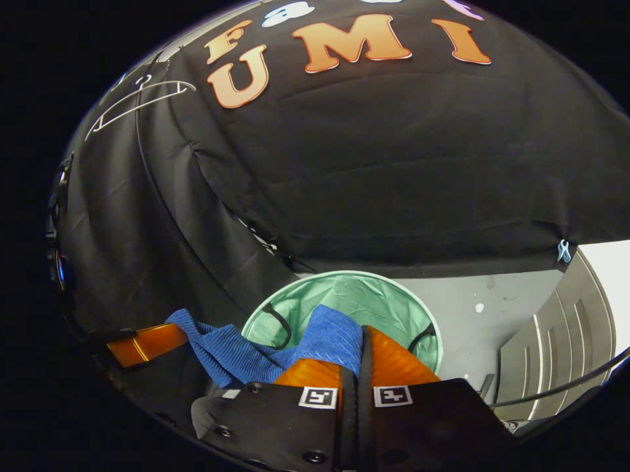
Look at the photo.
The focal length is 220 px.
distance camera to the surface at (432,255) (cm): 94
distance camera to the surface at (372,83) (cm): 50
distance camera to the surface at (263,277) (cm): 110
distance camera to the surface at (237,172) (cm): 88
distance camera to the surface at (180,212) (cm): 86
